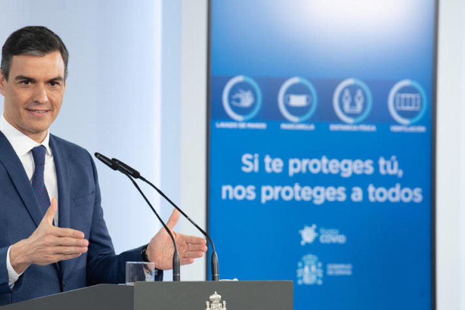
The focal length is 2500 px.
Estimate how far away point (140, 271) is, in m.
4.60
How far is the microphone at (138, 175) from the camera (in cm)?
470.5
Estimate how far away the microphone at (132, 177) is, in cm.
472.4
